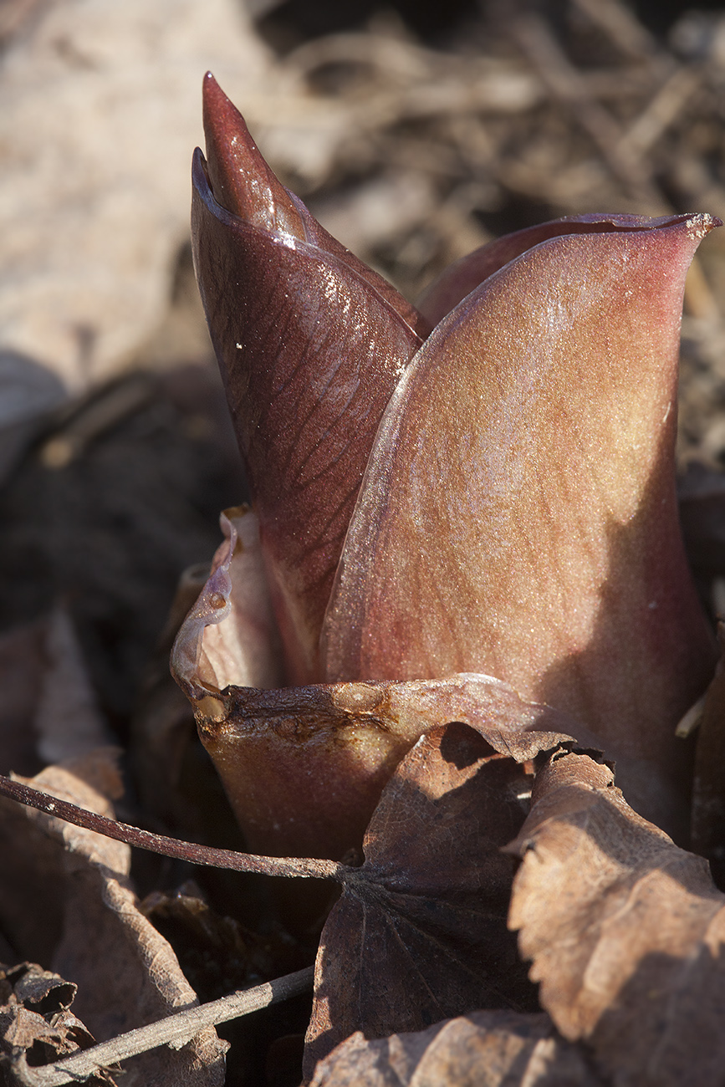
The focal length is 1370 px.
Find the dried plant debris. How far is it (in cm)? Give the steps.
Position in the image: (426, 895)
Edges: (308, 1072), (492, 732)
Span in pixels = √((492 - 308)² + (1072 - 732)²) = 387 px
Actual span ≈ 3.8 cm
Depth = focal length × actual span / span in pixels = 1370 × 3.8 / 387 = 13.5 cm
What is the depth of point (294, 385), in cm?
13.6
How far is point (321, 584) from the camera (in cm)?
14.1
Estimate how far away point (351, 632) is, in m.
0.138
